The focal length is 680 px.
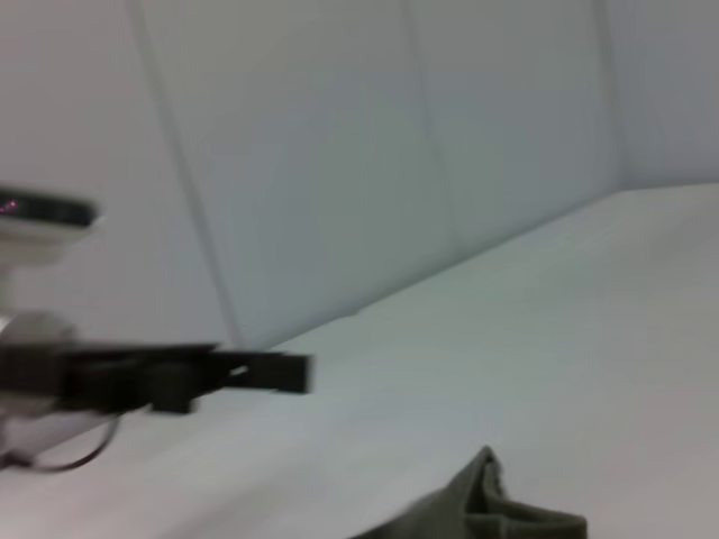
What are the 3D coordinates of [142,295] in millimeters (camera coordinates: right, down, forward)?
(-275, 29, 843)

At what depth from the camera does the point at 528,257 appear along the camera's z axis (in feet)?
3.212

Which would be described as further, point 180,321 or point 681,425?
point 180,321

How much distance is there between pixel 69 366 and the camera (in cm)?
35.6

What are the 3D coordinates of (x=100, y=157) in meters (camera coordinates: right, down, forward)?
(-0.314, -0.136, 0.813)

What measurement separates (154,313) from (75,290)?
0.310 feet

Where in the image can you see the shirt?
[506, 513]

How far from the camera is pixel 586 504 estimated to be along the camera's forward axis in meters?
0.390

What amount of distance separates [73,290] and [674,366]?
645 mm

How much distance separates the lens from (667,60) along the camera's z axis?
1.114m

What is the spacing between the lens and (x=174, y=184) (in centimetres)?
85.7

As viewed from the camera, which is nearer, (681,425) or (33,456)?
(681,425)

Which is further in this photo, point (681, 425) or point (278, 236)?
point (278, 236)

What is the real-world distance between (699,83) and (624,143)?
0.604 ft

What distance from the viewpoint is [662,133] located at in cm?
116.6

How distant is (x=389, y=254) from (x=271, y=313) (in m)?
0.205

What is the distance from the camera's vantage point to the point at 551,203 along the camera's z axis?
1176 mm

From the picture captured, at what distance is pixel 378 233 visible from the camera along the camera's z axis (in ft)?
3.300
